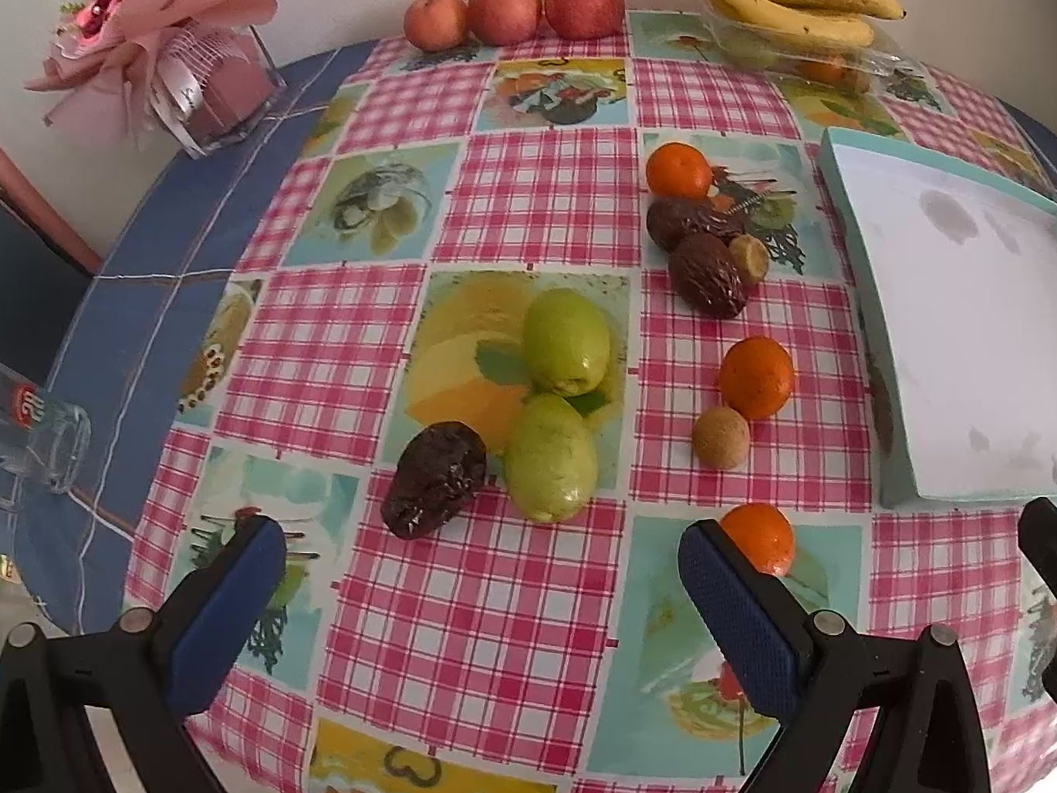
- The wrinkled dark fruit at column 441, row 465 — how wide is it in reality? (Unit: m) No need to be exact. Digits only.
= 0.04
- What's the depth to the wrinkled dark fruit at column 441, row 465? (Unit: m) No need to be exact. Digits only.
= 0.19
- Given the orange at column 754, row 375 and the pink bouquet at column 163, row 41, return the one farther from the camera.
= pink bouquet
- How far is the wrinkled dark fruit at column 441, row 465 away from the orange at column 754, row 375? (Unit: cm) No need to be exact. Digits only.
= 14
